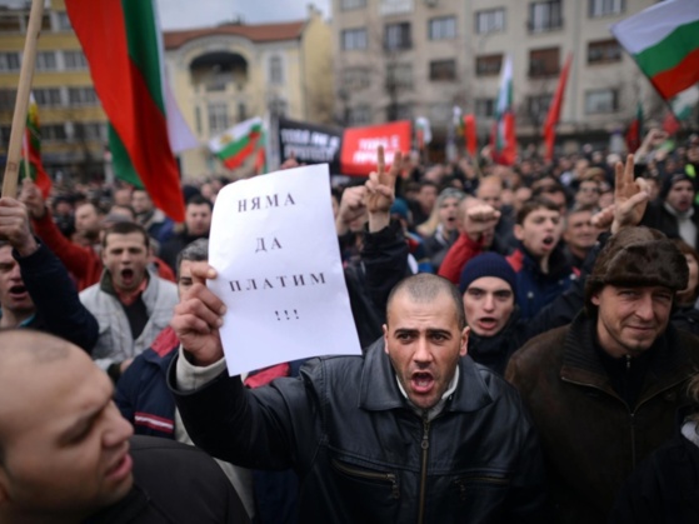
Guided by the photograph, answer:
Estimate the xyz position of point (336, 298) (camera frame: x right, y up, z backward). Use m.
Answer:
(-0.04, -0.11, -1.61)

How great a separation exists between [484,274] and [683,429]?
1536mm

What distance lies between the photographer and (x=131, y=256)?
350cm

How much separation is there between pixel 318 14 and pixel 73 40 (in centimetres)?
2202

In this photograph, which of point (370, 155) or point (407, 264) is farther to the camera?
point (370, 155)

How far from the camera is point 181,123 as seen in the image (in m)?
4.97

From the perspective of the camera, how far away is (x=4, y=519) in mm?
1215

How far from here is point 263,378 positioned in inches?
102

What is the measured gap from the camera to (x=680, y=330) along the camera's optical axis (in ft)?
8.09

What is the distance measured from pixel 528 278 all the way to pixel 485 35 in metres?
40.4

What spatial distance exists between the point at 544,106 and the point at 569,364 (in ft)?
125

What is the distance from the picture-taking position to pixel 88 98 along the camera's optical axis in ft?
147

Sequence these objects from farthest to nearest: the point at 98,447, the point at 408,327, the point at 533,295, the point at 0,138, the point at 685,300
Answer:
the point at 0,138, the point at 533,295, the point at 685,300, the point at 408,327, the point at 98,447

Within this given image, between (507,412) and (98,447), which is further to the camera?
(507,412)

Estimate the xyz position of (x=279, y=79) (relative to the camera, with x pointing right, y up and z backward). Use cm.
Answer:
(-651, 1693, -4791)

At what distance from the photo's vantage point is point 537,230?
4212mm

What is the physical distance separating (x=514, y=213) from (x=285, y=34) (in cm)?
4531

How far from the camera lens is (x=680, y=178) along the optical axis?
592 cm

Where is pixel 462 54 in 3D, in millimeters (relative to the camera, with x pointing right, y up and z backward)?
(8619, 15932, -40119)

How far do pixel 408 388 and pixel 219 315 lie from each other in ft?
2.63

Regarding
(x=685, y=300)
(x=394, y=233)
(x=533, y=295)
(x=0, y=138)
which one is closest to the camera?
(x=394, y=233)

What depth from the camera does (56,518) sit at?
1223 mm
